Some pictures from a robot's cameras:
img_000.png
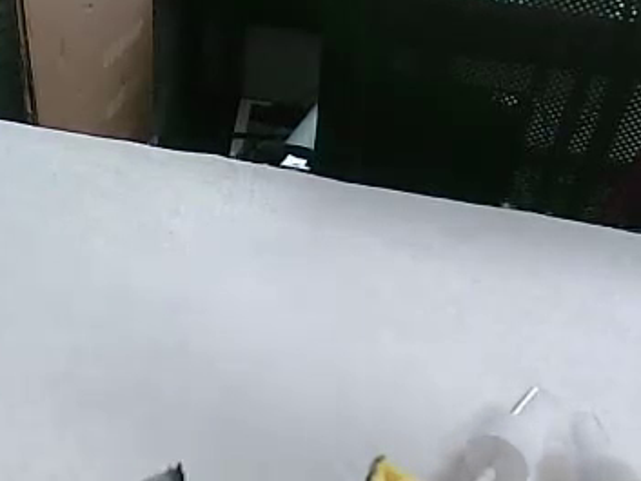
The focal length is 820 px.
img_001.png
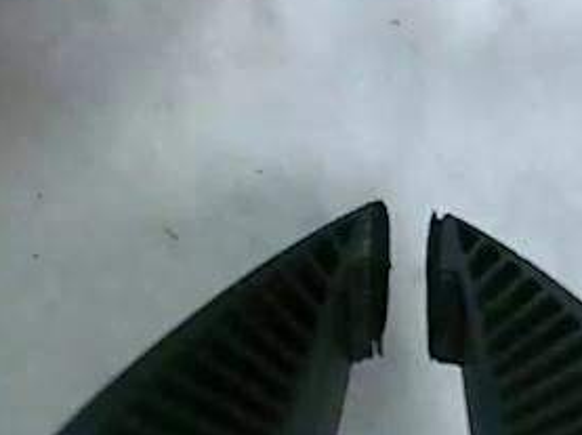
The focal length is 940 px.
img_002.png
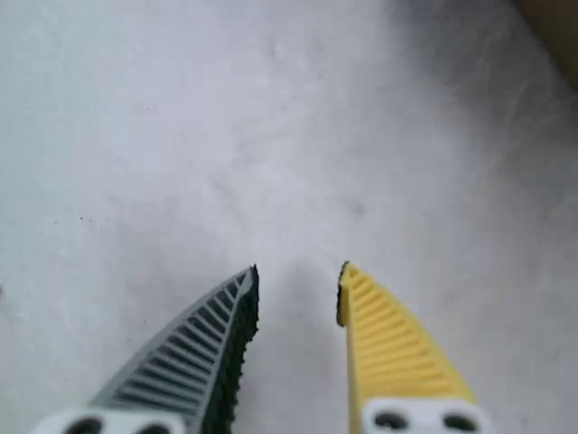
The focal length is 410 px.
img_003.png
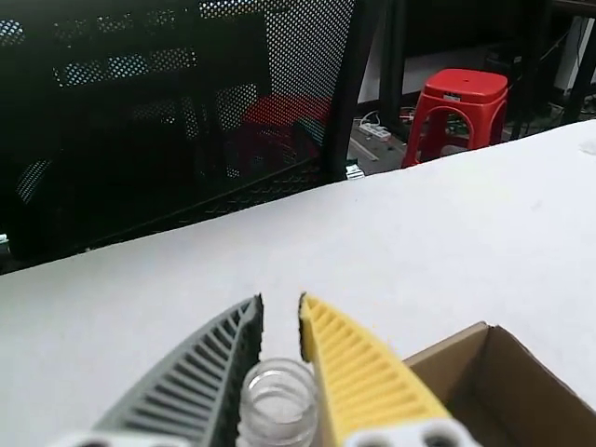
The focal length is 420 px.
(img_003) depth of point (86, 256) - 34.9 centimeters
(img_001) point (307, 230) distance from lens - 18.7 centimeters
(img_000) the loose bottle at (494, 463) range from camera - 32.1 centimeters
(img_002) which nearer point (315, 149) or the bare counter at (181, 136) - Point (315, 149)
